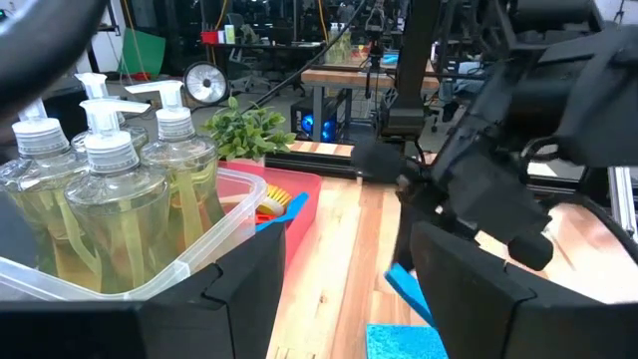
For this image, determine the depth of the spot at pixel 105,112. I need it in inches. 7.8
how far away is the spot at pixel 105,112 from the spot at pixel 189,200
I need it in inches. 3.8
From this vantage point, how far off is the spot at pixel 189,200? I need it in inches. 10.7
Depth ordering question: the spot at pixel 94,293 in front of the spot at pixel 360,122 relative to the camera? yes
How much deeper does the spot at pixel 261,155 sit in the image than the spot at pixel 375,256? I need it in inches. 4.3
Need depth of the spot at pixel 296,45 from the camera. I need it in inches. 150.7
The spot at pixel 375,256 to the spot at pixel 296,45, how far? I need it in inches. 150.2
